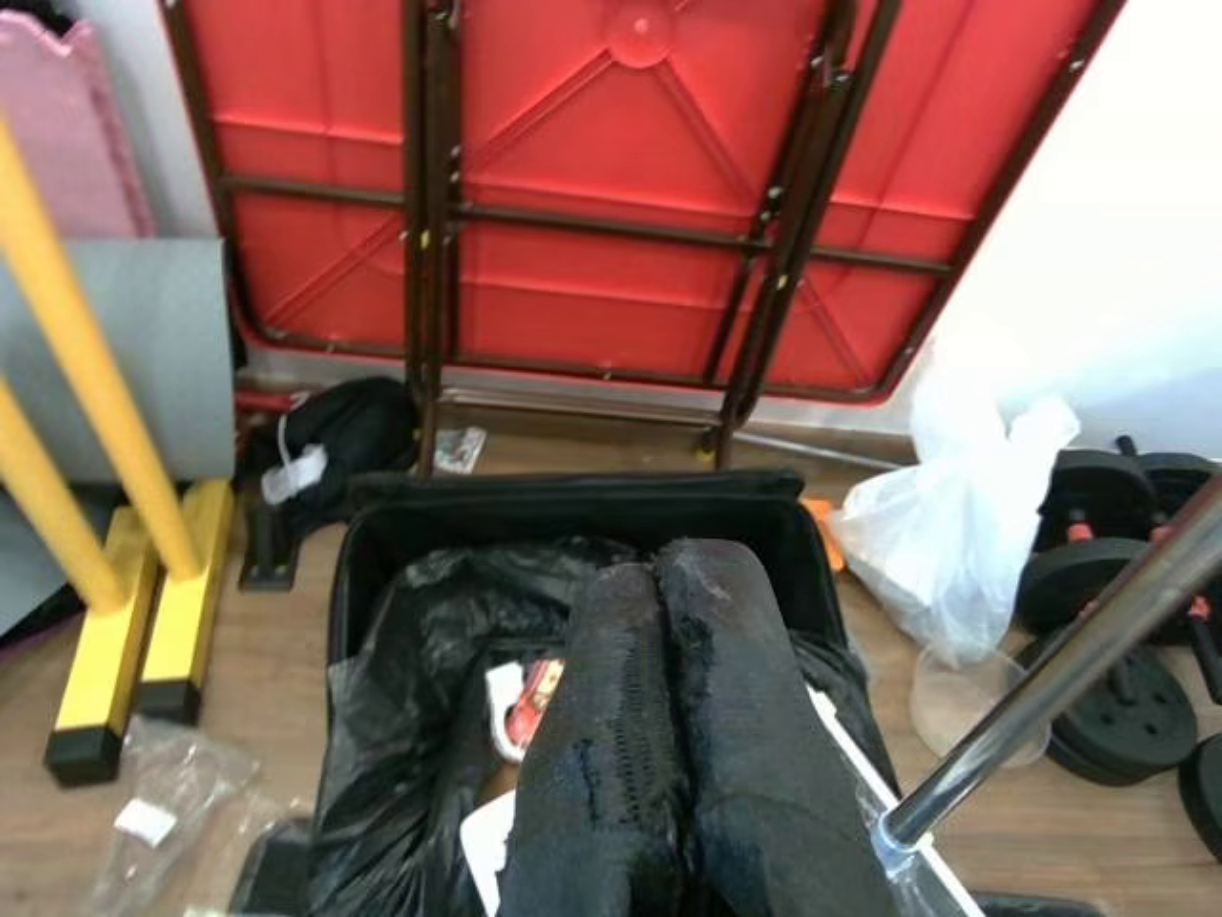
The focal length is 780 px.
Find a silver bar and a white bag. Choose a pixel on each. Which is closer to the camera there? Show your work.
Silver bar: pixel (1169, 574), depth ~ 25.0 cm
White bag: pixel (936, 533), depth ~ 100.6 cm
Depths: 25.0 < 100.6
Answer: silver bar
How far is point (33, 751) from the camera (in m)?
0.798
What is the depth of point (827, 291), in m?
0.930
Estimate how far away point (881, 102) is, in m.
0.763
